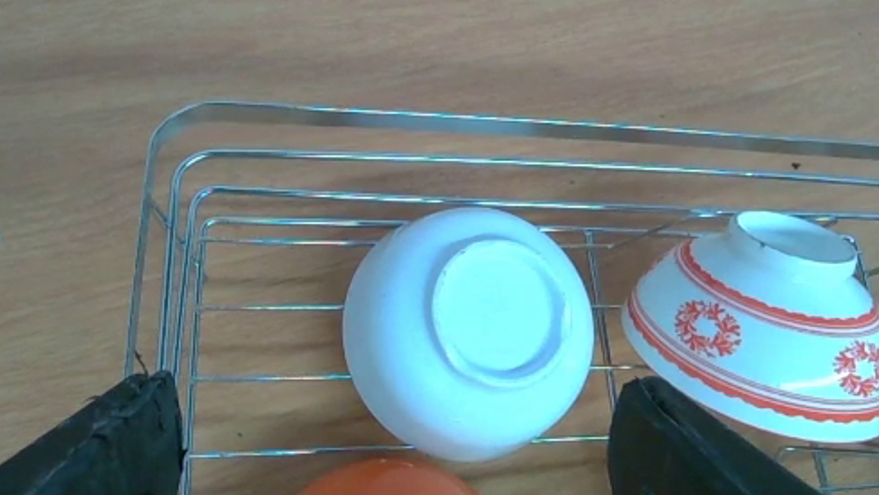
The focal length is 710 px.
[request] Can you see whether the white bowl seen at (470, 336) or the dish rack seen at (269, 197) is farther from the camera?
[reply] dish rack
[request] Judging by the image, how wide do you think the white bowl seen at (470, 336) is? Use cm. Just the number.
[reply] 10.2
